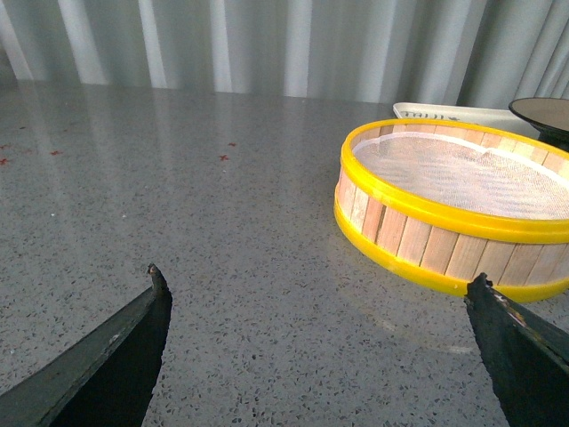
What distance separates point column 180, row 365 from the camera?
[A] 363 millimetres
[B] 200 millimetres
B

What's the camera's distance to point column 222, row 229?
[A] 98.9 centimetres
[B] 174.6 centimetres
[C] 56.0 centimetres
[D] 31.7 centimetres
D

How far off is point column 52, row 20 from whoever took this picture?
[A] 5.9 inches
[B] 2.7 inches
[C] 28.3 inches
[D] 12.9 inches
C

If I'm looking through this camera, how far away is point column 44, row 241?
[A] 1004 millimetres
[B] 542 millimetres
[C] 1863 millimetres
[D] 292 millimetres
D

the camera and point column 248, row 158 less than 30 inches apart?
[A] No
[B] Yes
B

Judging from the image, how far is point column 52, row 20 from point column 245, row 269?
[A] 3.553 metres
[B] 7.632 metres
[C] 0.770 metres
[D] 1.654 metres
C

